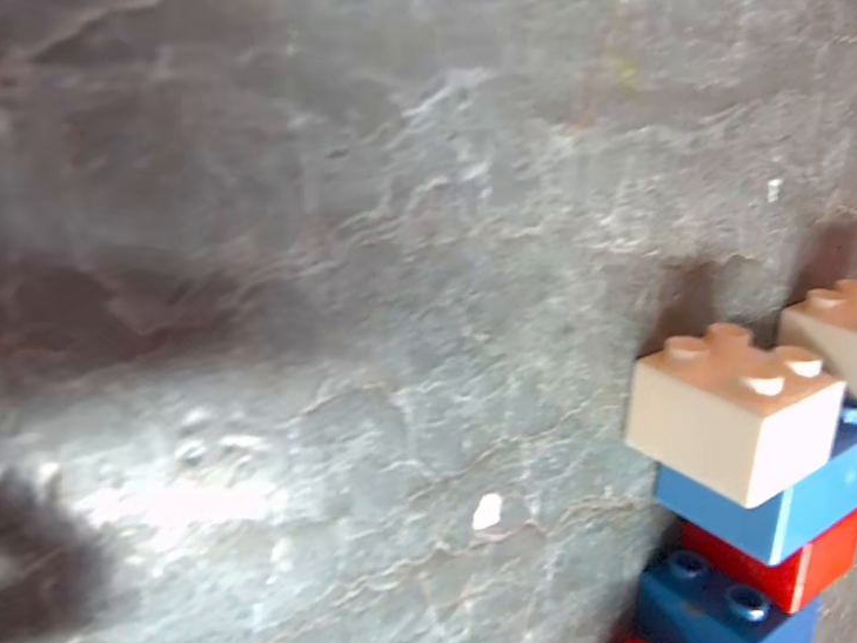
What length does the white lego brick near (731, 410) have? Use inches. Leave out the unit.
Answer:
1.7
